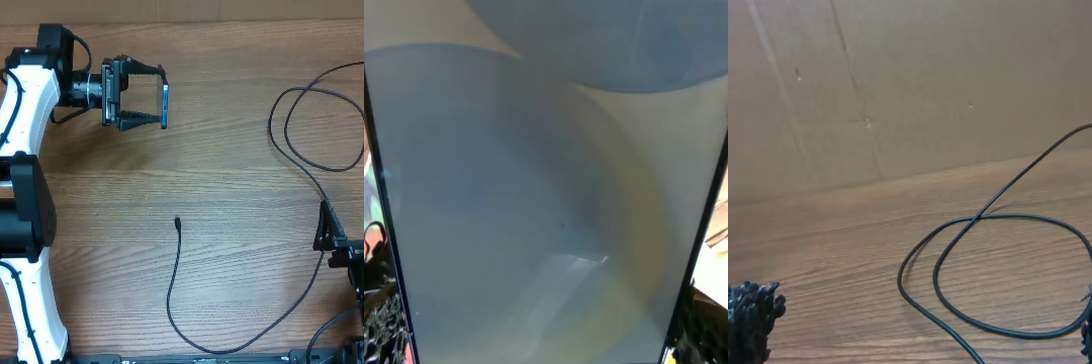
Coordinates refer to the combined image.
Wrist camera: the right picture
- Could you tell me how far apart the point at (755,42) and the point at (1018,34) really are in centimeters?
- about 45.5 centimetres
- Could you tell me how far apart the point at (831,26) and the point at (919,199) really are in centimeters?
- about 32.9 centimetres
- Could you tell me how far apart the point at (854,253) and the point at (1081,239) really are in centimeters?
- about 29.5 centimetres
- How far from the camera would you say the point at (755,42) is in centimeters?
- about 59.4 centimetres
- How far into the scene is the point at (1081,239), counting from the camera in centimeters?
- about 37.2 centimetres
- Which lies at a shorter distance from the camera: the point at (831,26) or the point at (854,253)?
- the point at (854,253)
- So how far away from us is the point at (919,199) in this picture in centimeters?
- about 55.8 centimetres
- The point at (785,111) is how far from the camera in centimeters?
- about 64.0 centimetres
